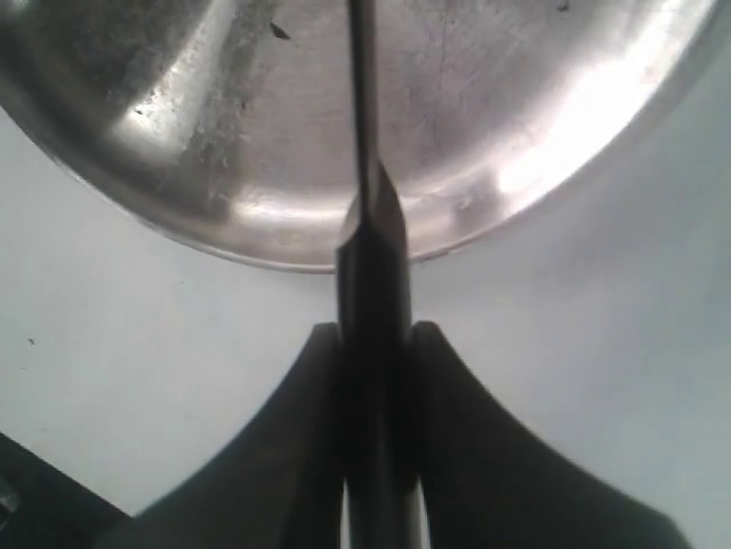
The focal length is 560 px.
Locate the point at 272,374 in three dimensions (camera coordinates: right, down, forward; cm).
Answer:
(-3.8, 5.2, 23.4)

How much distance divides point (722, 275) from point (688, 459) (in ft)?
0.225

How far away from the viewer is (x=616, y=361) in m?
0.195

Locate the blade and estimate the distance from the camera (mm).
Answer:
(364, 92), 185 mm

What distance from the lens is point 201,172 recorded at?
20.8cm

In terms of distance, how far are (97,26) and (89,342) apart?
13.4cm

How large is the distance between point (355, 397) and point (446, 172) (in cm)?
10.6

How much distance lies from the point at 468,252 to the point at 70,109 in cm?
15.6

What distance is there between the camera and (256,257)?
21.2 centimetres

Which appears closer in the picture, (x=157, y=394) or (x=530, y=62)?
(x=530, y=62)

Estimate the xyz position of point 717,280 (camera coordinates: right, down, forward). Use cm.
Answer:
(11.1, 1.0, 17.9)

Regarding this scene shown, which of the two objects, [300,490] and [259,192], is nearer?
[300,490]

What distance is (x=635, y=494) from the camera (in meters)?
0.209

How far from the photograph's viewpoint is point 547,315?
0.196 m

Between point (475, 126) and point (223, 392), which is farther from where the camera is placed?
point (223, 392)

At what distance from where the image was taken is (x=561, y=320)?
0.195m

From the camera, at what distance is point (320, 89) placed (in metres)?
0.188

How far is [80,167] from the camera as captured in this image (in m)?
0.217
